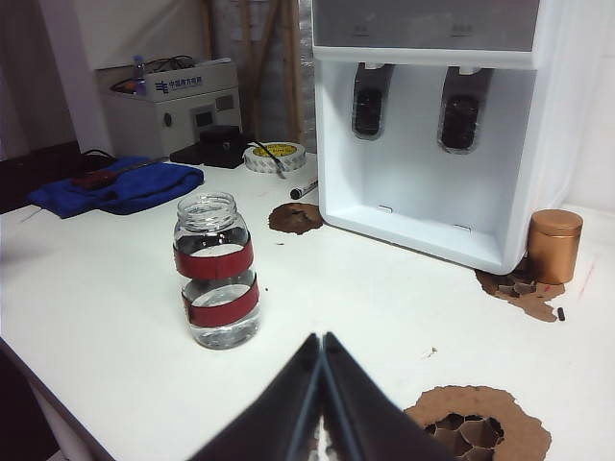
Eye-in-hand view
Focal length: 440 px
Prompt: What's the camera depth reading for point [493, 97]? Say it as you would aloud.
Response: Forty-two centimetres

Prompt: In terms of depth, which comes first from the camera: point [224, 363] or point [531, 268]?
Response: Point [224, 363]

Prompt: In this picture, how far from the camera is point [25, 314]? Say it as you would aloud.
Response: Forty-five centimetres

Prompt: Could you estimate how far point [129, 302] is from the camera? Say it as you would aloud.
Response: Forty-six centimetres

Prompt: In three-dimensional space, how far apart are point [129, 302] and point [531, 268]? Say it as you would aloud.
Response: Forty-three centimetres

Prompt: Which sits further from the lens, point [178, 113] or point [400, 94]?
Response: Point [178, 113]

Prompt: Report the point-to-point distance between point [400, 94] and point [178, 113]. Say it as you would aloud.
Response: One hundred sixty-four centimetres

